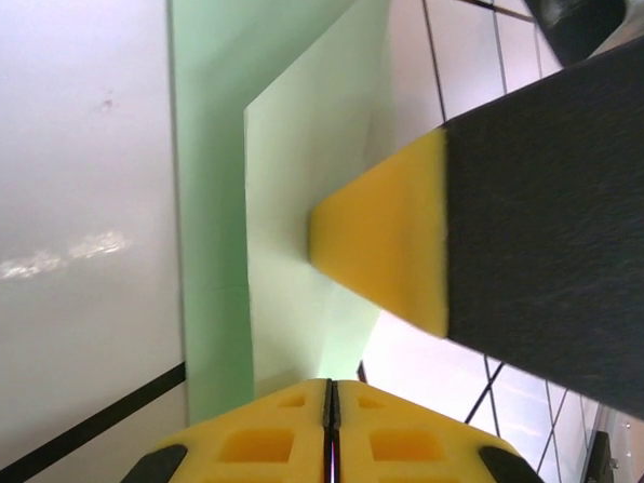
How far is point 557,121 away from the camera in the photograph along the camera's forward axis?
0.06 metres

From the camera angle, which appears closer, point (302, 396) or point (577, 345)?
point (577, 345)

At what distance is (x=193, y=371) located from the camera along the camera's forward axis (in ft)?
0.31

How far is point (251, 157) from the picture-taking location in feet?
0.33

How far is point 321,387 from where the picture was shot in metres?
0.09

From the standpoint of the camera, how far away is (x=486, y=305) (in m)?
0.07

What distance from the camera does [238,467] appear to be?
0.195ft

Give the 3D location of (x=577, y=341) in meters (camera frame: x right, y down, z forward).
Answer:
(0.037, 0.014, 0.060)

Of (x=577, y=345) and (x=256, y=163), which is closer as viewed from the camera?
(x=577, y=345)

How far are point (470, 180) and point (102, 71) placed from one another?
72mm

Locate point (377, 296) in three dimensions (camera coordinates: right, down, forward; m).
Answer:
(0.010, 0.010, 0.080)

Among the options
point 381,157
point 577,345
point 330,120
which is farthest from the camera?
point 381,157

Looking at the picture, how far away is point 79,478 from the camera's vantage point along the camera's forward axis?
7.7cm

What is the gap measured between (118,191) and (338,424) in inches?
2.39

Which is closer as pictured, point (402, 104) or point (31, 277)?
point (31, 277)

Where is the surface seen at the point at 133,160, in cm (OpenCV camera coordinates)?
(-3.8, -1.7, 8.7)

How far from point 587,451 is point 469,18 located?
0.42 m

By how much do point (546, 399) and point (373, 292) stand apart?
0.969ft

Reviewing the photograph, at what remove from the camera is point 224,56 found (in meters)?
0.10

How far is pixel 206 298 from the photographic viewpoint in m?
0.10

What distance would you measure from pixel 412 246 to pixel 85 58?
71 mm

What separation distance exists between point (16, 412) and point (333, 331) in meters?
0.08

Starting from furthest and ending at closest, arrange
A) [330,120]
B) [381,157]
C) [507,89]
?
[507,89] > [381,157] > [330,120]
